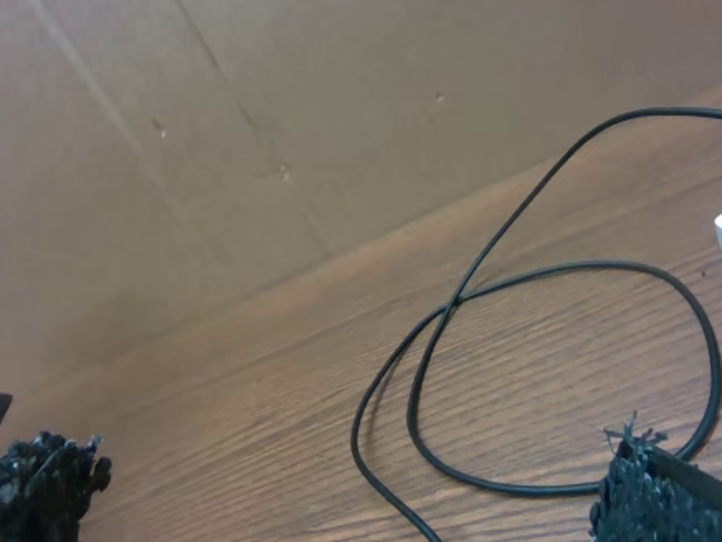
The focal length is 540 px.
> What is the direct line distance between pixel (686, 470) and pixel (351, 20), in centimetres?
54.6 centimetres
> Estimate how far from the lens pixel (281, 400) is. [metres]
0.464 metres
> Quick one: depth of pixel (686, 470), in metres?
0.079 metres
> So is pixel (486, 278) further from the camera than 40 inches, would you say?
nope
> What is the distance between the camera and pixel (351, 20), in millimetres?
542 millimetres
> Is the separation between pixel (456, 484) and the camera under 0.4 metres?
yep
